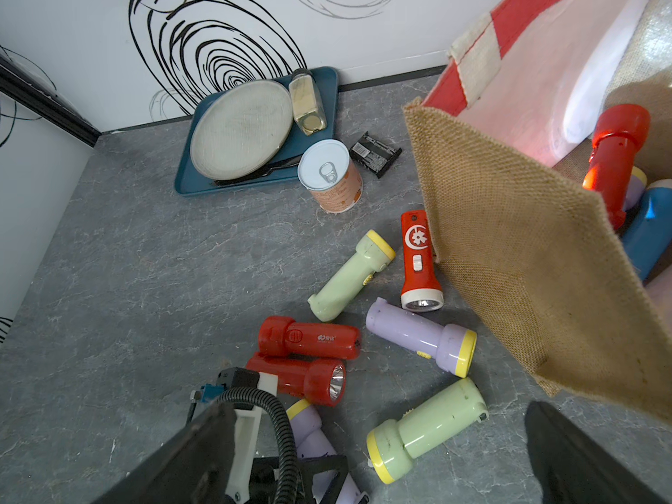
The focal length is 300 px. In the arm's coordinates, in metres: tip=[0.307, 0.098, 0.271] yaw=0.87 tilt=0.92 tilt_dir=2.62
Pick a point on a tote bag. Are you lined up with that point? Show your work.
Tote bag: pixel (542, 257)
Going straight down, the gripper lands at: (437, 403)
Offset right in the picture ~ 0.086 m
Offset up in the picture ~ 0.086 m
Picture right, in the arm's axes = (cos(yaw), sin(yaw)) = (cos(0.87), sin(0.87)) = (0.645, 0.764)
Picture up, in the arm's axes = (-sin(yaw), cos(yaw)) = (-0.764, 0.645)
Move = offset right * picture right + offset up * picture up = 0.086 * (0.645, 0.764) + 0.086 * (-0.764, 0.645) = (-0.010, 0.121) m
New position = tip + move = (0.307, 0.098) + (-0.010, 0.121) = (0.297, 0.219) m
Length of the move = sqrt((-0.010)**2 + 0.121**2) = 0.121 m
Lined up (within 0.02 m)? 0.121 >= 0.02, so no
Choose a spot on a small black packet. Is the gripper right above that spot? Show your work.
Small black packet: pixel (375, 153)
Going straight down, the gripper lands at: (437, 403)
Offset right in the picture ~ -0.070 m
Offset up in the picture ~ 0.313 m
Picture right, in the arm's axes = (cos(yaw), sin(yaw)) = (cos(0.87), sin(0.87)) = (0.645, 0.764)
Picture up, in the arm's axes = (-sin(yaw), cos(yaw)) = (-0.764, 0.645)
Move = offset right * picture right + offset up * picture up = -0.070 * (0.645, 0.764) + 0.313 * (-0.764, 0.645) = (-0.284, 0.148) m
New position = tip + move = (0.307, 0.098) + (-0.284, 0.148) = (0.023, 0.246) m
Length of the move = sqrt((-0.284)**2 + 0.148**2) = 0.320 m
Lined up (within 0.02 m)? 0.320 >= 0.02, so no
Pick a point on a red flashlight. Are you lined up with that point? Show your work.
Red flashlight: pixel (617, 155)
Going straight down, the gripper lands at: (437, 403)
Offset right in the picture ~ 0.193 m
Offset up in the picture ~ 0.204 m
Picture right, in the arm's axes = (cos(yaw), sin(yaw)) = (cos(0.87), sin(0.87)) = (0.645, 0.764)
Picture up, in the arm's axes = (-sin(yaw), cos(yaw)) = (-0.764, 0.645)
Move = offset right * picture right + offset up * picture up = 0.193 * (0.645, 0.764) + 0.204 * (-0.764, 0.645) = (-0.031, 0.279) m
New position = tip + move = (0.307, 0.098) + (-0.031, 0.279) = (0.276, 0.377) m
Length of the move = sqrt((-0.031)**2 + 0.279**2) = 0.281 m
Lined up (within 0.02 m)? 0.281 >= 0.02, so no
